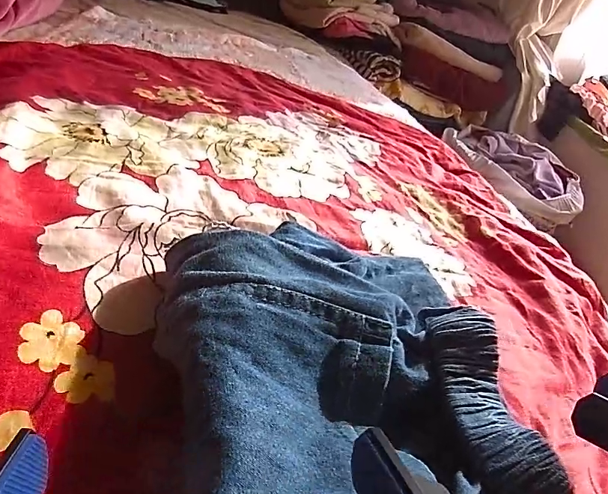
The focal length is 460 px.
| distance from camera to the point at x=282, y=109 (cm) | 55 |
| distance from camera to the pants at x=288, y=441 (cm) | 14 |
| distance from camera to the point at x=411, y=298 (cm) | 26 |
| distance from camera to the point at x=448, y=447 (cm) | 16 |
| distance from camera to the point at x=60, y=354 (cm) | 16 |
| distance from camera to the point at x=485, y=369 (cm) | 19 |
